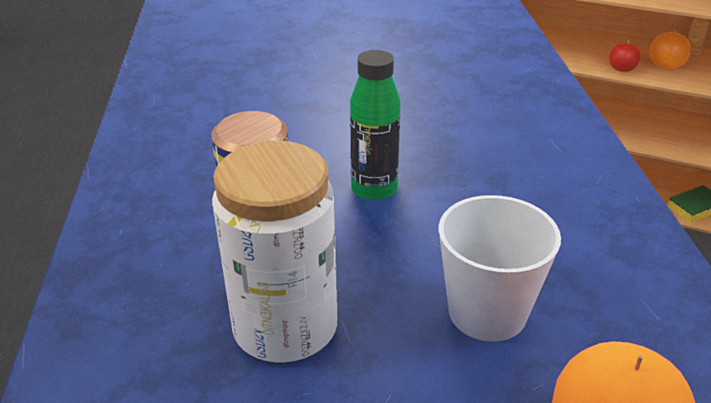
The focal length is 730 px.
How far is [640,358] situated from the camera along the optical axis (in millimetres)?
403

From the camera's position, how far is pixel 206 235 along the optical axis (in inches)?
24.49

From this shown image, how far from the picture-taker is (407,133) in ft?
2.469

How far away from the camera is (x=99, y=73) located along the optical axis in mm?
2297

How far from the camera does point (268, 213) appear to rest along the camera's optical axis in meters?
0.428

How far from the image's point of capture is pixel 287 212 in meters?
0.430

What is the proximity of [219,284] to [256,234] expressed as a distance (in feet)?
0.507

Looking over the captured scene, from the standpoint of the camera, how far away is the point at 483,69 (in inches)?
34.10

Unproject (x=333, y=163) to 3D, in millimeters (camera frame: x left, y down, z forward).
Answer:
(22, -37, 709)

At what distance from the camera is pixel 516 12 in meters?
1.003

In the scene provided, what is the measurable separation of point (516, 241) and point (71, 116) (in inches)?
71.92

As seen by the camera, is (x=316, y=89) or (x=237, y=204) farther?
(x=316, y=89)

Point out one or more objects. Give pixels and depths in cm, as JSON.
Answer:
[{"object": "cup", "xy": [497, 245], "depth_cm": 54.8}, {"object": "bottle", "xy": [375, 127], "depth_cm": 61.4}, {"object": "jar", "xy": [277, 248], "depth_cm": 44.1}]

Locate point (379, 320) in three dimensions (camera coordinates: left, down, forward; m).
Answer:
(-0.018, 0.088, 0.542)

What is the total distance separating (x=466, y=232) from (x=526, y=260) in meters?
0.048

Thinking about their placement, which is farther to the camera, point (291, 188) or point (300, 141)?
point (300, 141)

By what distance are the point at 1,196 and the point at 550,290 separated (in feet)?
5.208

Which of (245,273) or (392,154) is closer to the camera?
(245,273)
